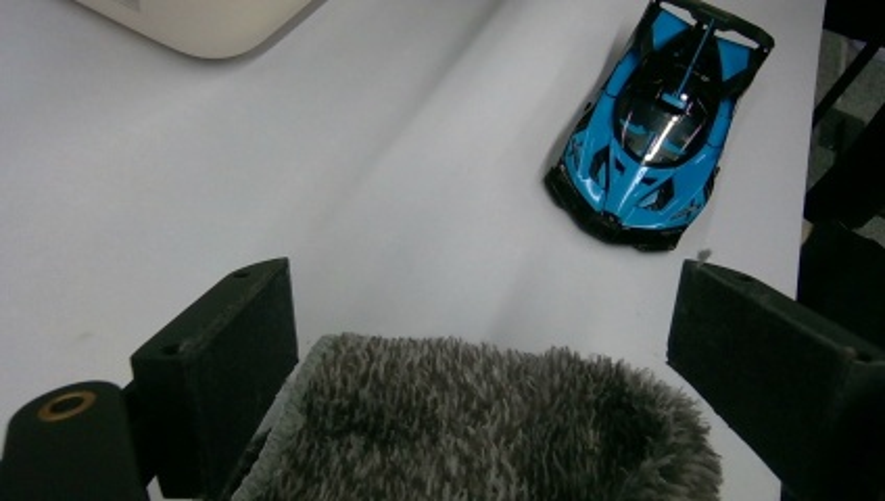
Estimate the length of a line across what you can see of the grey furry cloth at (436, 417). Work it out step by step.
Physical size ≈ 10.2 cm
Edges: (278, 417), (698, 417)
Size in the image = 698 - 278 = 420 px
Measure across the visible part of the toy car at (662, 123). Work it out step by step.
Physical size ≈ 6.3 cm
Edges: (601, 88), (718, 155)
Size in the image = sqrt((718 - 601)^2 + (155 - 88)^2) = 135 px
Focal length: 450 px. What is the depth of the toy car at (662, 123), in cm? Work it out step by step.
Distance = focal length * physical size / size in the image = 450 * 6.3 / 135 = 21.0 cm
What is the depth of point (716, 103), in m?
0.219
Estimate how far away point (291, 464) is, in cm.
11.6
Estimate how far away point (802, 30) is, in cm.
29.9
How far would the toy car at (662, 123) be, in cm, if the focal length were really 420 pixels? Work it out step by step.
Distance = focal length * physical size / size in the image = 420 * 6.3 / 135 = 19.6 cm
